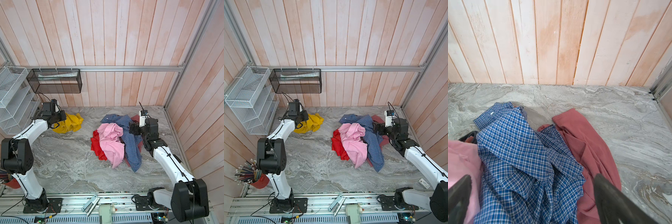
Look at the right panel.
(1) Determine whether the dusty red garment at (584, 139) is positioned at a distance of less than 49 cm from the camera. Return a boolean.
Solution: True
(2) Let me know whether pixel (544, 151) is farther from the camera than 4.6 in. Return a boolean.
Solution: True
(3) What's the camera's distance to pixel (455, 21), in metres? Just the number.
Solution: 0.332
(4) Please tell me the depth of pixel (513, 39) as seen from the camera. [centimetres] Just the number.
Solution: 38.3
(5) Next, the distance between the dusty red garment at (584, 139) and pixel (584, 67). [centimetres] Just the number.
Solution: 25.5
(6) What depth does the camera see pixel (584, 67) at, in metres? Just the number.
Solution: 0.462
